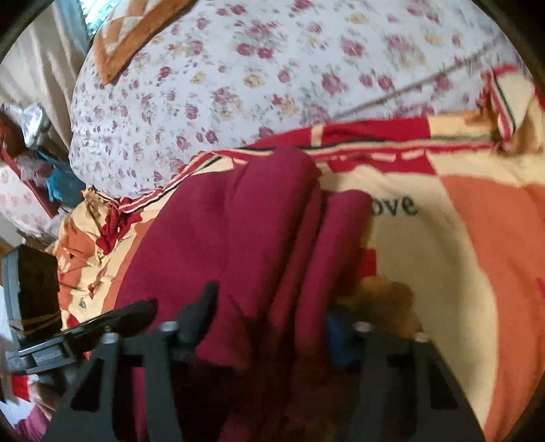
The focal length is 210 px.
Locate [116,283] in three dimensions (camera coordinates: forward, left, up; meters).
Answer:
(0.295, 0.260, -0.091)

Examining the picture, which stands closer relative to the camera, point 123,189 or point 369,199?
point 369,199

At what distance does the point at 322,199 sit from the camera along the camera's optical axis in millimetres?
150

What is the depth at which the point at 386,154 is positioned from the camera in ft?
0.619

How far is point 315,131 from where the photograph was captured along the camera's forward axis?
217mm

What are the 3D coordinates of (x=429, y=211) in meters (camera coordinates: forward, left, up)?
(0.124, -0.129, 0.016)

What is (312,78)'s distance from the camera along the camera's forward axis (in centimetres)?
19.9

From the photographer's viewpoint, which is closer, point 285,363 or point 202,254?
point 285,363

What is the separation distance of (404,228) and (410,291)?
0.161 ft

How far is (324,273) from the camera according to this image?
0.117 m

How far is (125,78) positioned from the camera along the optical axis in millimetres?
283

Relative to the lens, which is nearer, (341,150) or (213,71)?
(341,150)

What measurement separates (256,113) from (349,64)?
14.1 cm

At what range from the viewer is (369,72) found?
167 millimetres

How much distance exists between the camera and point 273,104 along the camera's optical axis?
0.236 m

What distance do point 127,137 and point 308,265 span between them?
50.2cm

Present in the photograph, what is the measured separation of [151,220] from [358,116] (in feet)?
1.298

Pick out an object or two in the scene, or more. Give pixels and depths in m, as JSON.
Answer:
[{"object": "blanket", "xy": [425, 238], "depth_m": 0.115}]
